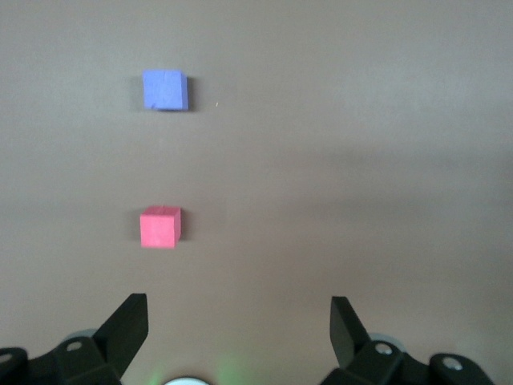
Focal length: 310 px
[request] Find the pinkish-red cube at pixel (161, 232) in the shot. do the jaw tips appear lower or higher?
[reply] Lower
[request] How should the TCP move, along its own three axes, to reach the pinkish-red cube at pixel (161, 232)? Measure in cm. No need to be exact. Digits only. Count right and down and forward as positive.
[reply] (-16, 4, 38)
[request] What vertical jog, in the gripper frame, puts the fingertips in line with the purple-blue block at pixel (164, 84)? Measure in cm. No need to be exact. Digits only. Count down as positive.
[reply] -21
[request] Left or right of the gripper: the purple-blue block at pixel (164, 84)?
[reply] left
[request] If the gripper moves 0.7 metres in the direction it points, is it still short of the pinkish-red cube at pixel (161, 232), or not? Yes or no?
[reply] No
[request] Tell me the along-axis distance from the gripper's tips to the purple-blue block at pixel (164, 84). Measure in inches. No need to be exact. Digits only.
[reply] 14
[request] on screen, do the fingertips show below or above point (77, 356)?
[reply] Above
